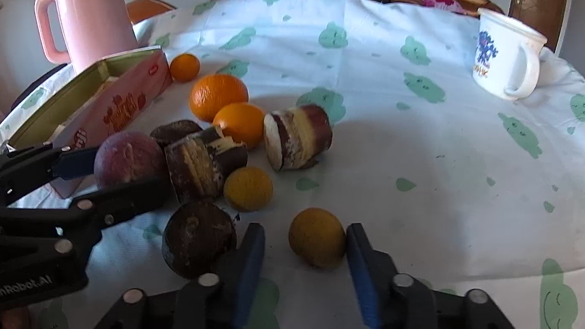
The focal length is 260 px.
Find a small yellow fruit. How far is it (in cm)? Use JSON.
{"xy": [317, 239], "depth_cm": 11.1}
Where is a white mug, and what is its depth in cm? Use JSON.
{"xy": [507, 47], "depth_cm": 20.2}
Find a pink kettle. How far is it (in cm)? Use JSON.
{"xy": [97, 37], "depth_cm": 29.2}
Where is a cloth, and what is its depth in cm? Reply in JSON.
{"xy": [515, 201], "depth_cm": 13.9}
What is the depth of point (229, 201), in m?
0.137
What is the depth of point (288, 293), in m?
0.111
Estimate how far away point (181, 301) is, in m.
0.063
